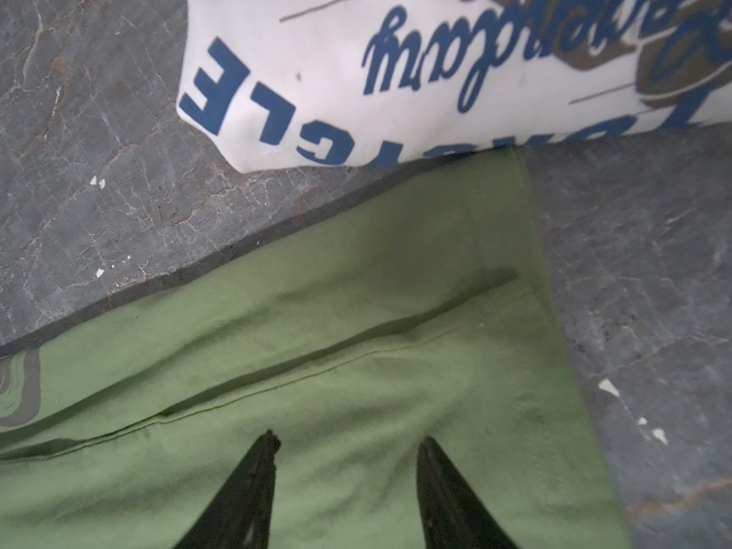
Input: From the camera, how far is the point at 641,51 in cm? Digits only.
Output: 8.9
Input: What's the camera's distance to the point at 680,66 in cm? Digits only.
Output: 9.0
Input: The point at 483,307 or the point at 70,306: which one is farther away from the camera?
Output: point at 70,306
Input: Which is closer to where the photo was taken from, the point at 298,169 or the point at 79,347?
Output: point at 298,169
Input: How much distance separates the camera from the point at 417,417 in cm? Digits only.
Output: 14.9
